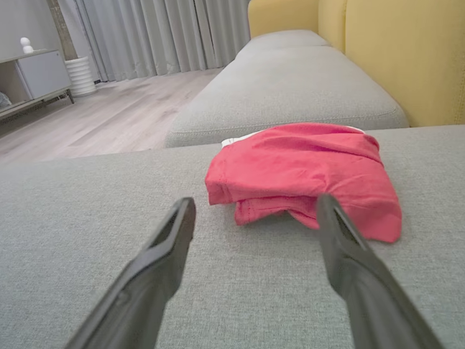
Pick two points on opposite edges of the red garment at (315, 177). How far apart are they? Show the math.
Real size ~ 15.3 cm
Opposite edges: (210, 165), (392, 187)
Size in the image = sqrt((392 - 210)**2 + (187 - 165)**2) = 183 px
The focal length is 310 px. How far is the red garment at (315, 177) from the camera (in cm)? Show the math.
Depth = focal length * real size / size in the image = 310 * 15.3 / 183 = 25.9 cm
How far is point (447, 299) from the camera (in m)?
0.19
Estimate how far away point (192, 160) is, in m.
0.42
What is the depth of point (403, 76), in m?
0.75
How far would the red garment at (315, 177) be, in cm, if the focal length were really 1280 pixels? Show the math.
Depth = focal length * real size / size in the image = 1280 * 15.3 / 183 = 107.0 cm
